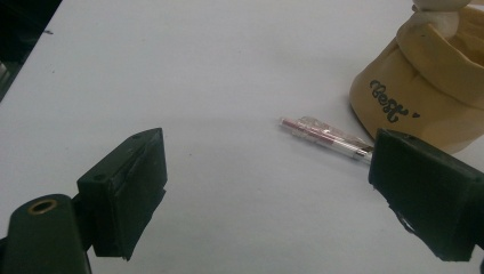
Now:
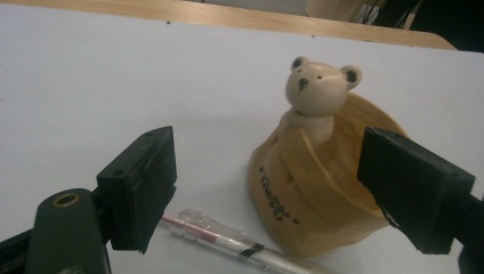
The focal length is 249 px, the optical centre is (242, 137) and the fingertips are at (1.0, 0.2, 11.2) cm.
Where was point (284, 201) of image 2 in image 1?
[402, 100]
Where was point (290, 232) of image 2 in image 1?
[407, 129]
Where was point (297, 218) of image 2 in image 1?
[417, 112]
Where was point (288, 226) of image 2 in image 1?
[405, 124]
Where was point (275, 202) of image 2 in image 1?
[392, 104]
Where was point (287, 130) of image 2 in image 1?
[411, 31]
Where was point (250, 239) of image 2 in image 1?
[363, 142]
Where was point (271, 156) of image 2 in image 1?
[387, 65]
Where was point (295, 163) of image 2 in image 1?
[420, 60]
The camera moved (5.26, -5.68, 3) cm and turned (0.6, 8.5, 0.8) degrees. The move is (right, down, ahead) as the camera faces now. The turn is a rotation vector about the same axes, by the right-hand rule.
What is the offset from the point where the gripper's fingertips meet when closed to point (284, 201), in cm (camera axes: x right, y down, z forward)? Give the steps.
In image 1: (402, 100)
Lens distortion: small
Without the rotation = (402, 100) rotated by (-0.6, -8.5, -0.8) degrees = (353, 104)
Shift in y = 104 - 201 = -97 px
Pixels from centre = 104 - 137 = -33 px
Depth = (focal length * move down - pixels from centre * move ahead) / shift = (249 * (-5.68) - (-33) * 3) / (-97) = (-1414.32 - (-99)) / (-97) = -1315.32 / (-97) = 13.6 cm
Right of the camera = (x - centre x) * depth / focal length = (284 - 242) * 13.6 / 249 = 2.3 cm
Down from the camera = (y - centre y) * depth / focal length = (201 - 137) * 13.6 / 249 = 3.5 cm
From the fingertips = (right, down, depth) - fingertips = (2.3, 3.5, 13.6) - (1.0, 0.2, 11.2) = (1.3, 3.3, 2.4) cm
Would closing now pinch that exact spot? no
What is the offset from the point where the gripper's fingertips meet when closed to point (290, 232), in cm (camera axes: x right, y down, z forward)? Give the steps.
In image 1: (407, 129)
Lens distortion: small
Without the rotation = (407, 129) rotated by (-0.6, -8.5, -0.8) degrees = (358, 130)
Shift in y = 130 - 232 = -102 px
Pixels from centre = 130 - 137 = -7 px
Depth = (focal length * move down - pixels from centre * move ahead) / shift = (249 * (-5.68) - (-7) * 3) / (-102) = (-1414.32 - (-21)) / (-102) = -1393.32 / (-102) = 13.7 cm
Right of the camera = (x - centre x) * depth / focal length = (290 - 242) * 13.7 / 249 = 2.6 cm
Down from the camera = (y - centre y) * depth / focal length = (232 - 137) * 13.7 / 249 = 5.2 cm
From the fingertips = (right, down, depth) - fingertips = (2.6, 5.2, 13.7) - (1.0, 0.2, 11.2) = (1.6, 5.0, 2.5) cm
Would closing now pinch that exact spot? no
